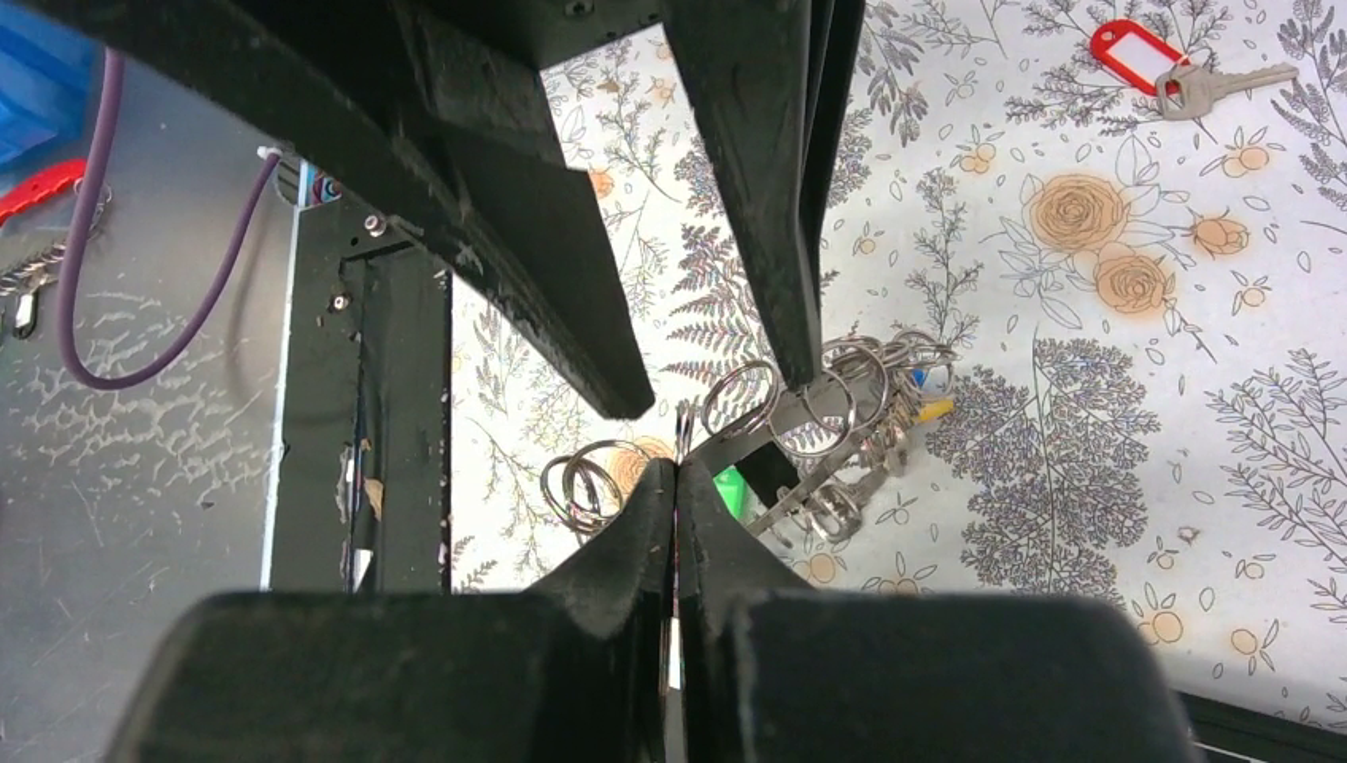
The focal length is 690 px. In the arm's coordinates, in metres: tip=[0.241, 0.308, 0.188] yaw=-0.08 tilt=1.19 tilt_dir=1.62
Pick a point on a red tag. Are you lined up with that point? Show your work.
Red tag: pixel (1134, 54)
Spot straight below the gripper: (804, 540)
Offset right in the picture ≈ 0.169 m
Offset up in the picture ≈ 0.217 m
Picture right, in the arm's axes = (cos(yaw), sin(yaw)) = (cos(-0.08), sin(-0.08)) = (0.997, -0.080)
Picture up, in the arm's axes = (-sin(yaw), cos(yaw)) = (0.080, 0.997)
Move = offset right · picture right + offset up · picture up = 0.169 · (0.997, -0.080) + 0.217 · (0.080, 0.997) = (0.186, 0.203) m
Target = tip + move = (0.241, 0.308) + (0.186, 0.203) = (0.427, 0.511) m
Distance to move = √(0.186² + 0.203²) = 0.275 m
Lined up (within 0.02 m)? 0.275 ≥ 0.02, so no
